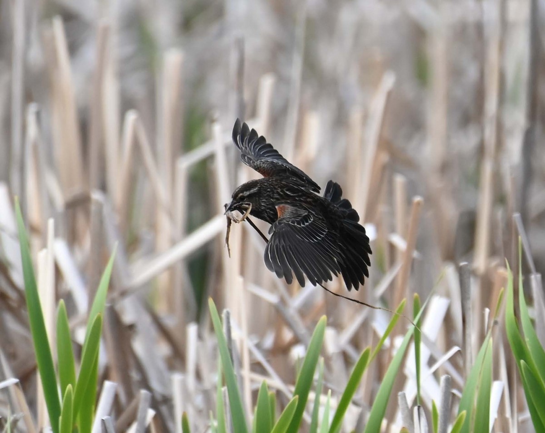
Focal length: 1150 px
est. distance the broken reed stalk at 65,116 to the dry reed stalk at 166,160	0.18 metres
